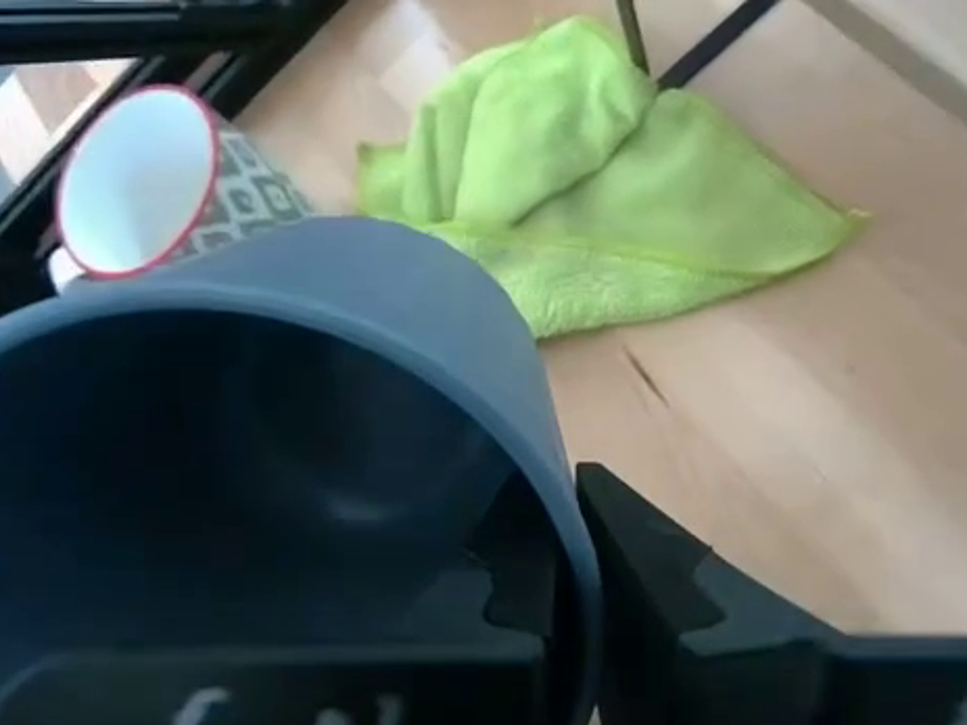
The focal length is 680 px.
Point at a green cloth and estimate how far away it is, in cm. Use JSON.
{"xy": [583, 176], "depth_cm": 31.4}
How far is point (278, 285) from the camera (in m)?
0.069
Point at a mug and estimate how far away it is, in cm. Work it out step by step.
Pixel: (170, 189)
Edge pixels: (56, 216), (250, 142)
Apparent size = sqrt((250 - 56)**2 + (216 - 142)**2) = 208 px
Physical size ~ 8.7 cm
Distance = focal length * physical size / apparent size = 680 * 8.7 / 208 = 28.4 cm
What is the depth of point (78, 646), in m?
0.102
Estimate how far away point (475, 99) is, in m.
0.327
